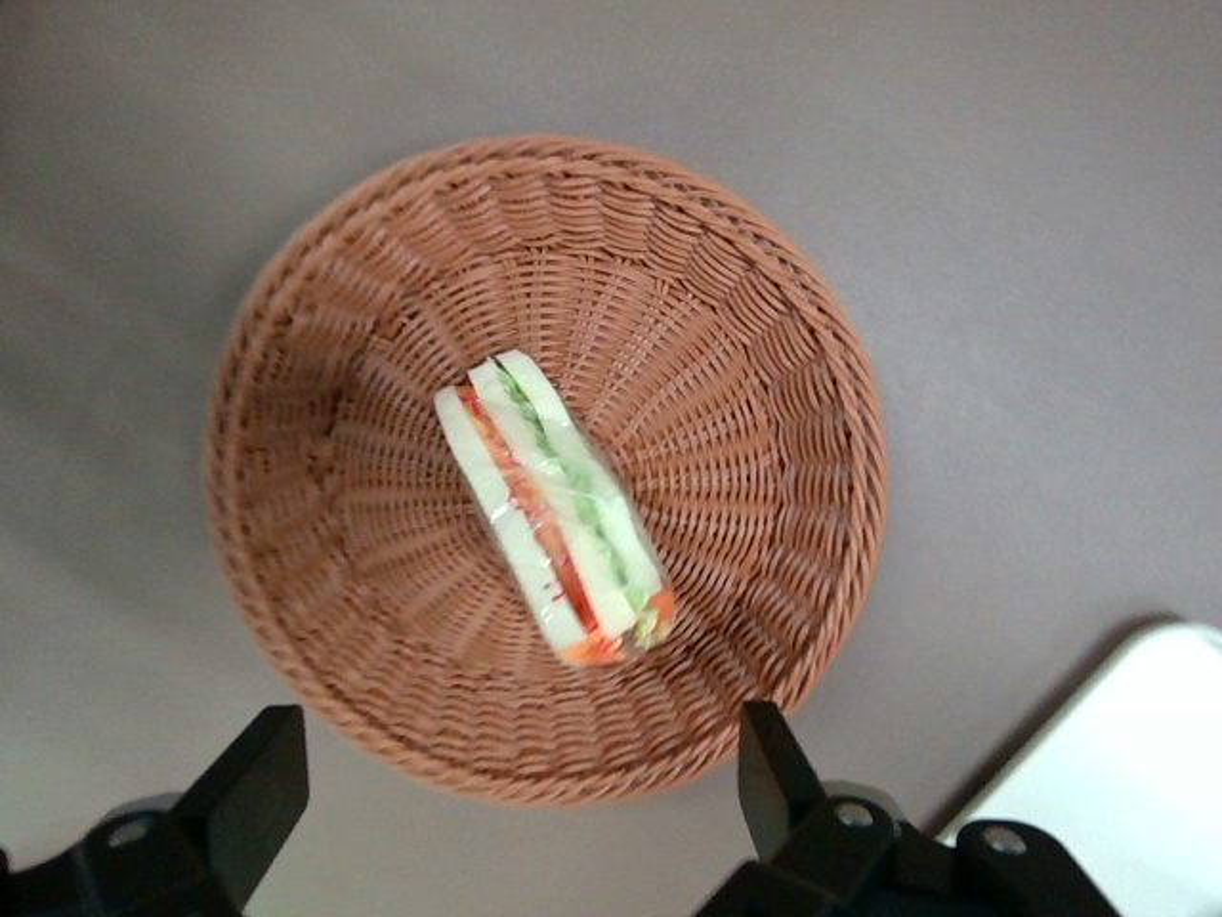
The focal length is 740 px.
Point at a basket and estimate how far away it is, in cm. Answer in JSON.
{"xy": [382, 363], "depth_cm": 34.7}
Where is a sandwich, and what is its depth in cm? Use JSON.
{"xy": [554, 516], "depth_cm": 27.1}
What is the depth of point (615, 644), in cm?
24.9
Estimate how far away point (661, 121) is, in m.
0.334
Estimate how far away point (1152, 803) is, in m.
0.397
